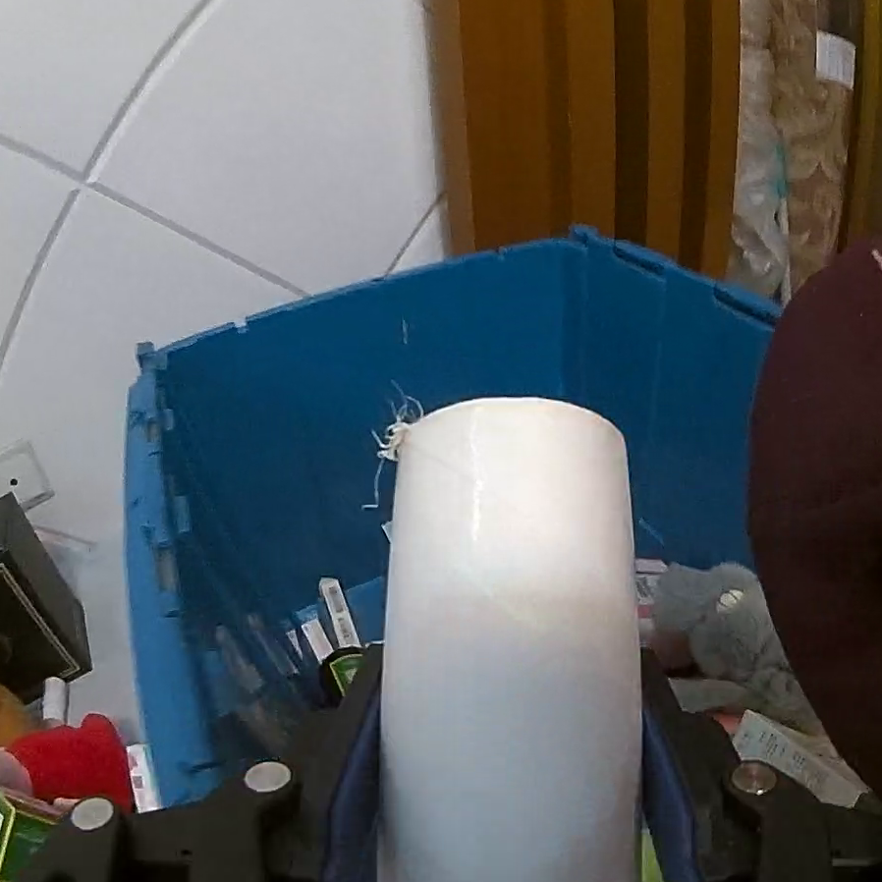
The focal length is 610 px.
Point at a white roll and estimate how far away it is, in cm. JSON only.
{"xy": [509, 667], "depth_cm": 8.9}
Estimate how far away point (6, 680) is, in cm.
45.1
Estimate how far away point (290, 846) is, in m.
0.07
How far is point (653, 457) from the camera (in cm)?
52.2
